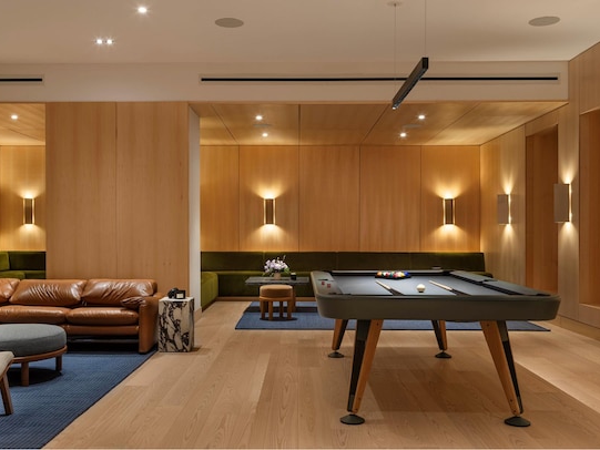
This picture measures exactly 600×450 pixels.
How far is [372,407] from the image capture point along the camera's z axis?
4365 millimetres

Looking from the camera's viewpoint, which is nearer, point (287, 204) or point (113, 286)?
point (113, 286)

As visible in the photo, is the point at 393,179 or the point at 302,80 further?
the point at 393,179

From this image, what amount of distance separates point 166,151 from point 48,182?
1.58 m

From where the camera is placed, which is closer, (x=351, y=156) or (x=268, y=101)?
(x=268, y=101)

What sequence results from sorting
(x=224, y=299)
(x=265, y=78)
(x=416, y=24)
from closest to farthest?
(x=416, y=24)
(x=265, y=78)
(x=224, y=299)

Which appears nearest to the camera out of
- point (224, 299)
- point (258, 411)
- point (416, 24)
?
point (258, 411)

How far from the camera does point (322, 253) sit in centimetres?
1142

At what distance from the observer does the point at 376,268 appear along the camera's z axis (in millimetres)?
11231

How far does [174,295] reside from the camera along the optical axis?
21.6 feet

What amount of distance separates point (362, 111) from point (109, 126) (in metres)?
3.38

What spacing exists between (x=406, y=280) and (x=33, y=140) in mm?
7884

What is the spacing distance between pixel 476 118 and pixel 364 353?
5.68 meters

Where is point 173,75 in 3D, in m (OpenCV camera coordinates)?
(-1.63, -1.92, 7.69)

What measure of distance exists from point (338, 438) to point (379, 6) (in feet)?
13.3

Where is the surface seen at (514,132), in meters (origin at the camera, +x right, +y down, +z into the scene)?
(3.43, -1.49, 9.72)

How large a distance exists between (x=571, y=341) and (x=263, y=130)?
18.1 ft

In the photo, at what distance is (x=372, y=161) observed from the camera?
38.2 feet

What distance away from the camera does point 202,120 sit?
8945 millimetres

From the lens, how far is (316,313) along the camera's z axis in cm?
949

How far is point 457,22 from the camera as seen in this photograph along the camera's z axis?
6.26m

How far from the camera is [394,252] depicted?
38.1 feet

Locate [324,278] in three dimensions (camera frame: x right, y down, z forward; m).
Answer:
(0.21, 0.47, 5.26)
